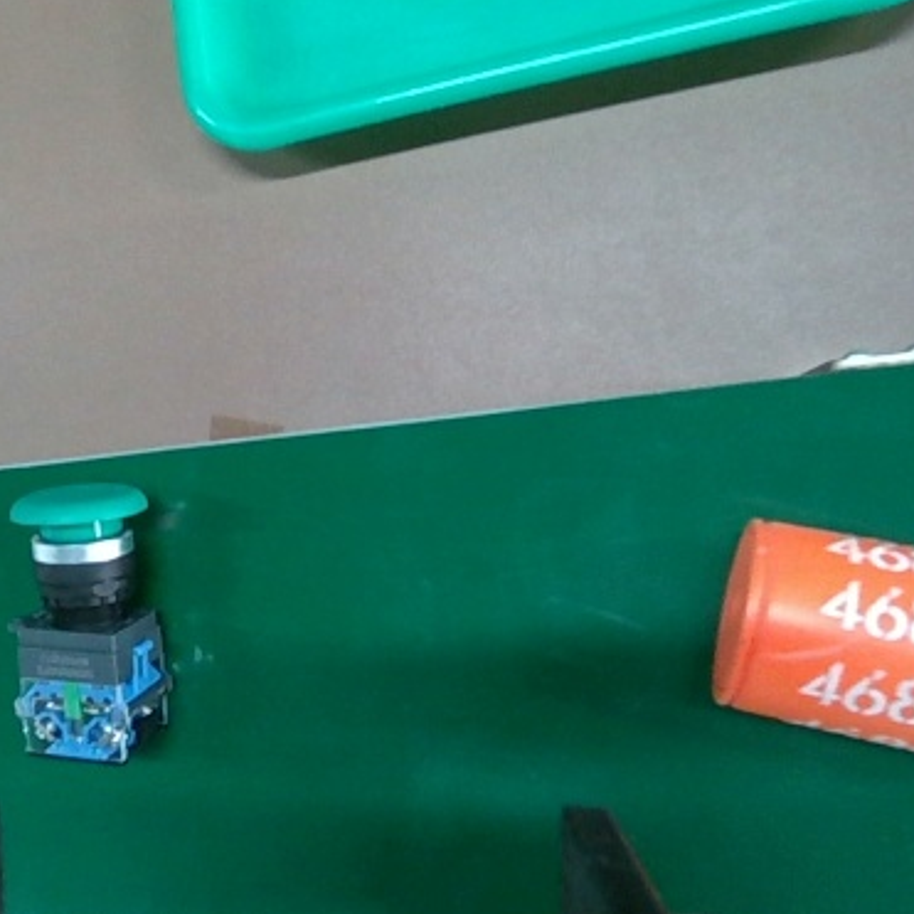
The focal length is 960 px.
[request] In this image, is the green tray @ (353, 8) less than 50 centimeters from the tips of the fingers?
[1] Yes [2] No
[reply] 1
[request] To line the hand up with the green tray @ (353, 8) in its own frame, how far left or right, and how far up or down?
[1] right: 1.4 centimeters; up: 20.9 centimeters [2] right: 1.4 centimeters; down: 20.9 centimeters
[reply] 1
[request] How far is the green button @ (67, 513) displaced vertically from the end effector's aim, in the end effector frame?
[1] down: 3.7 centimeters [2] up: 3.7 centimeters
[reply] 2
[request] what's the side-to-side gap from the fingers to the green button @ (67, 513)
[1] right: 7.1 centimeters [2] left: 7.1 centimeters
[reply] 2
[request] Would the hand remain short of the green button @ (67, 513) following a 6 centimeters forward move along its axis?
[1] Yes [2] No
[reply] 1
